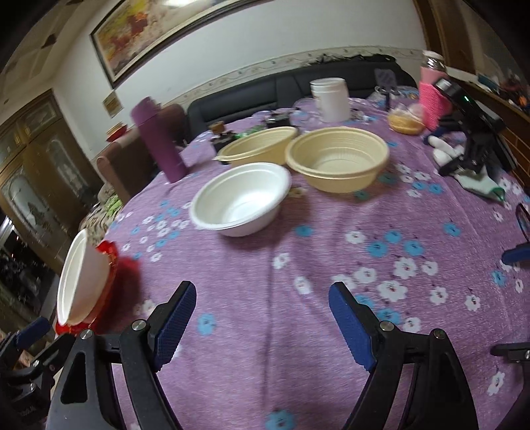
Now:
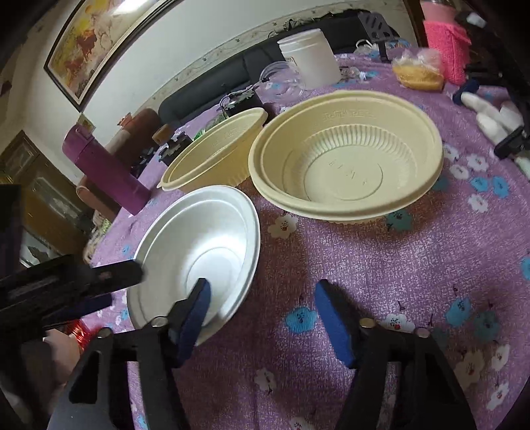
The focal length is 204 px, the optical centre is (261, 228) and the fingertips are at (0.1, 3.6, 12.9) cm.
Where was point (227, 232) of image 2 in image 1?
[263, 190]
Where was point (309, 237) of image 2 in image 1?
[311, 198]
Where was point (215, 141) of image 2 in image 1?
[257, 141]
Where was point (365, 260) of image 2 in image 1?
[340, 208]
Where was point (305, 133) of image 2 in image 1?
[319, 147]
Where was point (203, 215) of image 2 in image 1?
[251, 178]
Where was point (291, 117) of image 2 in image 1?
[312, 136]
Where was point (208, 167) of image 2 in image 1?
[254, 154]
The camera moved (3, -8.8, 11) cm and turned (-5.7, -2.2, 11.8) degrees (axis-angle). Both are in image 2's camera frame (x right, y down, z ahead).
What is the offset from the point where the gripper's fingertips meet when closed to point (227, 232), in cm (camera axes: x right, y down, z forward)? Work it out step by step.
Match in image 1: (263, 190)
Lens distortion: small
Without the rotation = (263, 190) rotated by (5.7, 2.2, -11.8) degrees = (261, 168)
Disparity in y = 168 - 232 = -64 px
Pixels from centre = 168 - 228 = -60 px
Depth = (focal length · move down - pixels from centre · move ahead) / disparity = (204 · (-8.8) - (-60) · 11) / (-64) = (-1795.2 - (-660)) / (-64) = -1135.2 / (-64) = 17.7 cm
Right of the camera = (x - centre x) · depth / focal length = (227 - 261) · 17.7 / 204 = -2.9 cm
Down from the camera = (y - centre y) · depth / focal length = (232 - 228) · 17.7 / 204 = 0.3 cm
From the fingertips = (right, down, depth) - fingertips = (-2.9, 0.3, 17.7) - (0.1, 3.6, 12.9) = (-3.0, -3.3, 4.8) cm
Between the fingers? no
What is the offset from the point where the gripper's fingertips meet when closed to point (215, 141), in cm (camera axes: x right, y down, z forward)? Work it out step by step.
Match in image 1: (257, 141)
Lens distortion: too large to triangulate
Depth by eye ≈ 26.5 cm
Right of the camera ≈ -6.6 cm
Down from the camera ≈ -12.3 cm
From the fingertips = (right, down, depth) - fingertips = (-6.6, -12.3, 26.5) - (0.1, 3.6, 12.9) = (-6.7, -15.9, 13.6) cm
Between the fingers? no
